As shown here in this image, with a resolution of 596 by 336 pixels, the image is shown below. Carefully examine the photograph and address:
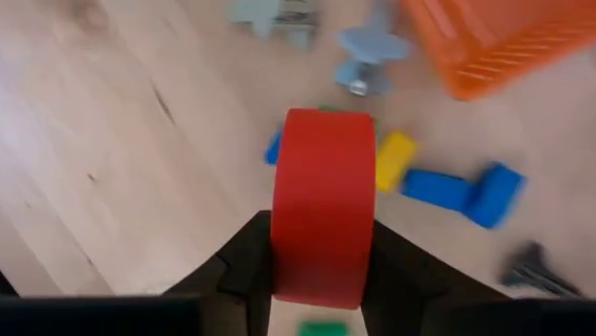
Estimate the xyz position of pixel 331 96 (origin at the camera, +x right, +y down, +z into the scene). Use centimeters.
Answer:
(2.2, -4.6, 22.5)

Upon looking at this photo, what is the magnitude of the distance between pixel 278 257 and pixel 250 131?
16.4 cm

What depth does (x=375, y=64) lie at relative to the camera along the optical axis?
21.3 cm

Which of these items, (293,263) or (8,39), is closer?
(293,263)

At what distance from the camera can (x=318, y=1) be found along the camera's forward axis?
0.214m

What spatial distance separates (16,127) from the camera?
10.35 inches

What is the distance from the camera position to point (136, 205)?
26.1 cm

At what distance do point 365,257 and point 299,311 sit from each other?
197mm

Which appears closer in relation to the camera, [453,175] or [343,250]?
[343,250]

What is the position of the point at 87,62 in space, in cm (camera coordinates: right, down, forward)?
(-15.4, -7.7, 24.3)

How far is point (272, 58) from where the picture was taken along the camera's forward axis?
0.737ft

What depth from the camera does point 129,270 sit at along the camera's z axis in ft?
0.900

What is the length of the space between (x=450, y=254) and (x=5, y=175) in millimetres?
353

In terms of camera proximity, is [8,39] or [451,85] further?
[8,39]

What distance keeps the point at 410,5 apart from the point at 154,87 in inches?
6.94

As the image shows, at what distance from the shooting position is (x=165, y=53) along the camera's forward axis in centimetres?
23.4

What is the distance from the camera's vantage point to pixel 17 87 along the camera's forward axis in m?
0.256

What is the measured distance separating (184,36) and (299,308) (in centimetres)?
21.3

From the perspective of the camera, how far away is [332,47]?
21.8 centimetres

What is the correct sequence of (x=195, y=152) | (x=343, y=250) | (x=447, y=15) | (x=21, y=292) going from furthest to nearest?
1. (x=21, y=292)
2. (x=195, y=152)
3. (x=447, y=15)
4. (x=343, y=250)

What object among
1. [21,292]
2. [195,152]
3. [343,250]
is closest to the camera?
[343,250]

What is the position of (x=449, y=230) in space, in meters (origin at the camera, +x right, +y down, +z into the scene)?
(0.101, 0.042, 0.232)

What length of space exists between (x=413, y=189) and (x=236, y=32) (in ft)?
0.497
